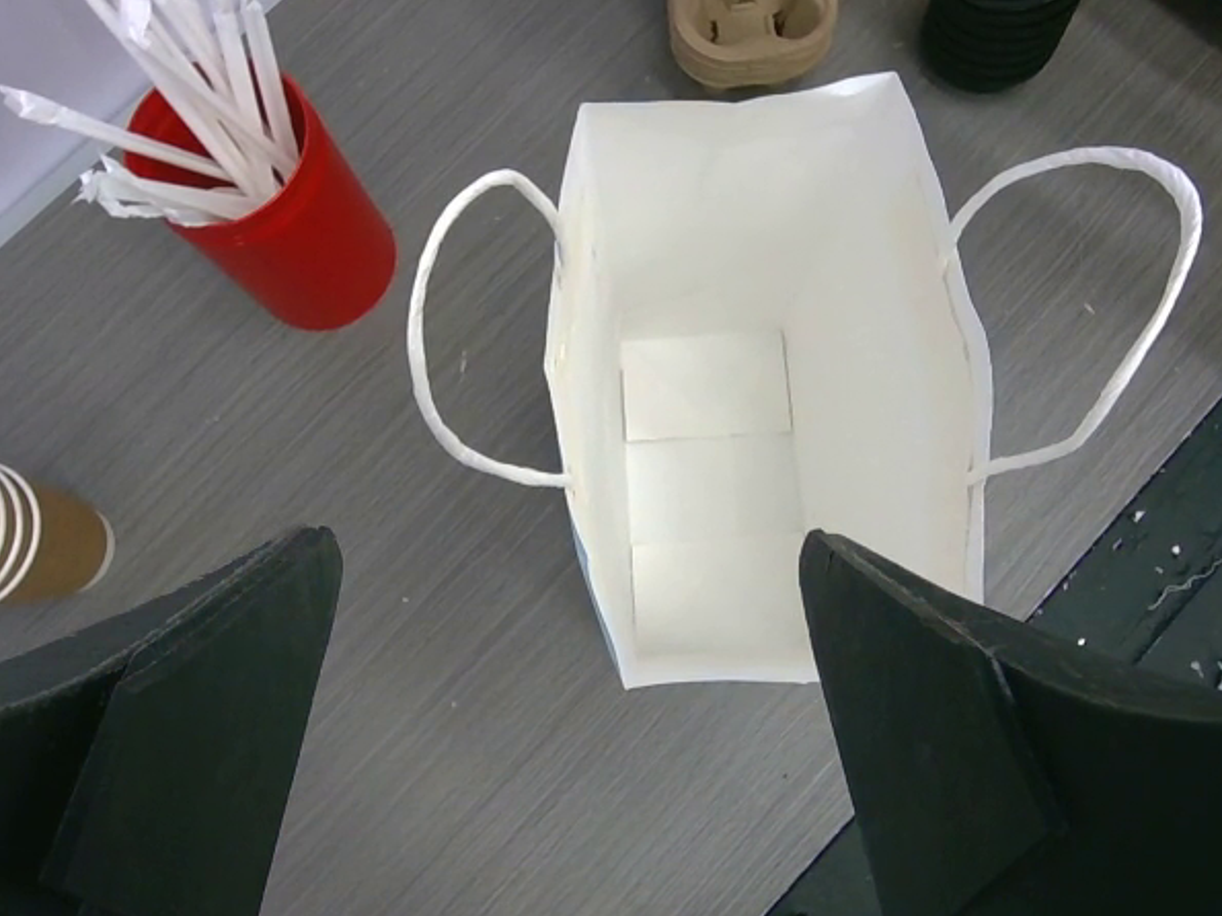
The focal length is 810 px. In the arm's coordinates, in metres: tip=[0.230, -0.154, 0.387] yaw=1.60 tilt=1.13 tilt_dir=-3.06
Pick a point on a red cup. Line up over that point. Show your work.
Red cup: pixel (311, 253)
Where the gripper would land: (603, 588)
Gap right in the picture ≈ -0.181 m
Gap up in the picture ≈ 0.207 m
Picture right, in the arm's axes = (cos(yaw), sin(yaw)) = (cos(1.60), sin(1.60)) = (-0.029, 1.000)
Picture up, in the arm's axes = (-sin(yaw), cos(yaw)) = (-1.000, -0.029)
Move = gap right * picture right + gap up * picture up = -0.181 * (-0.029, 1.000) + 0.207 * (-1.000, -0.029) = (-0.202, -0.187) m
Goal = tip + move = (0.230, -0.154) + (-0.202, -0.187) = (0.028, -0.341) m
Length of the move = sqrt((-0.202)^2 + (-0.187)^2) = 0.275 m
Lined up before moving (within 0.02 m)? 0.275 >= 0.02, so no
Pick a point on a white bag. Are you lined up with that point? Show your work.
White bag: pixel (769, 352)
Where the gripper would land: (603, 588)
Gap right in the picture ≈ 0.098 m
Gap up in the picture ≈ 0.173 m
Picture right, in the arm's axes = (cos(yaw), sin(yaw)) = (cos(1.60), sin(1.60)) = (-0.029, 1.000)
Picture up, in the arm's axes = (-sin(yaw), cos(yaw)) = (-1.000, -0.029)
Move = gap right * picture right + gap up * picture up = 0.098 * (-0.029, 1.000) + 0.173 * (-1.000, -0.029) = (-0.176, 0.093) m
Goal = tip + move = (0.230, -0.154) + (-0.176, 0.093) = (0.054, -0.061) m
Length of the move = sqrt((-0.176)^2 + 0.093^2) = 0.199 m
Lined up (within 0.02 m)? 0.199 >= 0.02, so no
